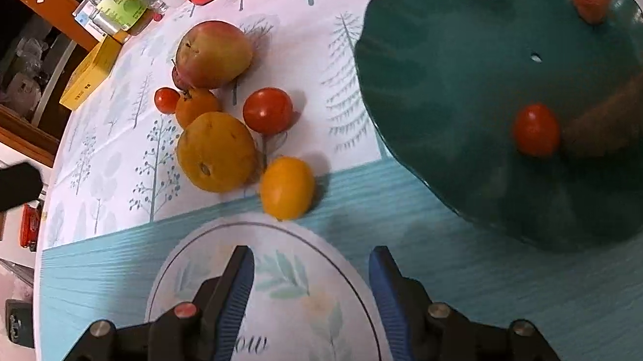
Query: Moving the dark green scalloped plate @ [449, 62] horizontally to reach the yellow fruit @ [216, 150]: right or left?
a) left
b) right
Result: a
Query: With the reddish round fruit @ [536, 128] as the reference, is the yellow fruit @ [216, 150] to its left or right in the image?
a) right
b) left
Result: b
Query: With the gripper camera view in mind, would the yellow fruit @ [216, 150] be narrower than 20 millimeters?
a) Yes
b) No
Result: b
